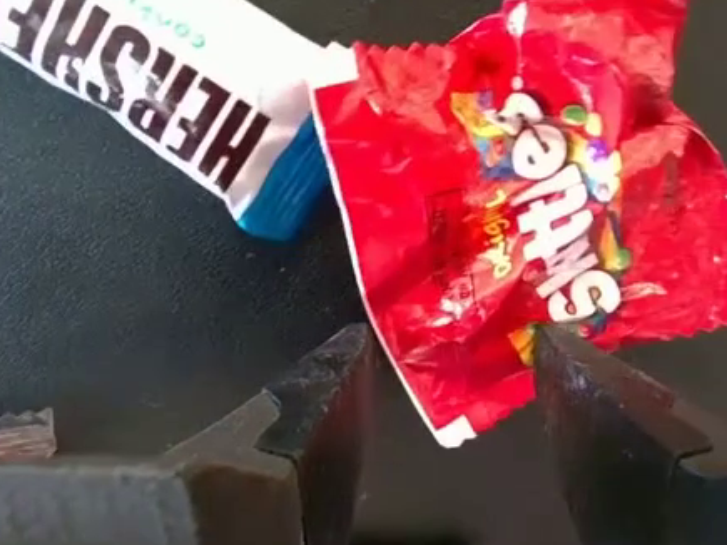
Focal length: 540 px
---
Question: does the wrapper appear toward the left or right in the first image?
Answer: Right

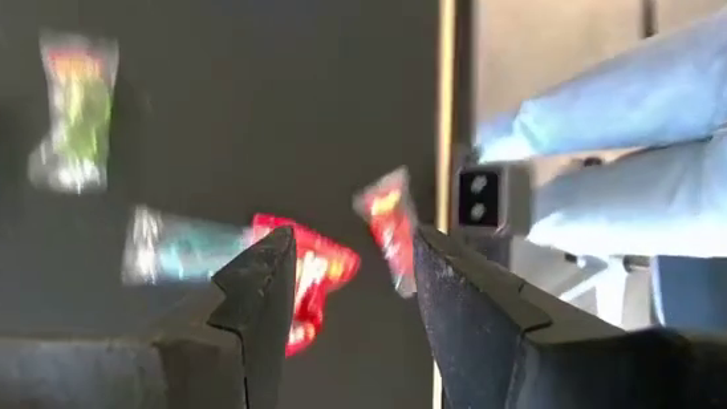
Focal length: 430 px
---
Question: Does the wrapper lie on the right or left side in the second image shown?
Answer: Left

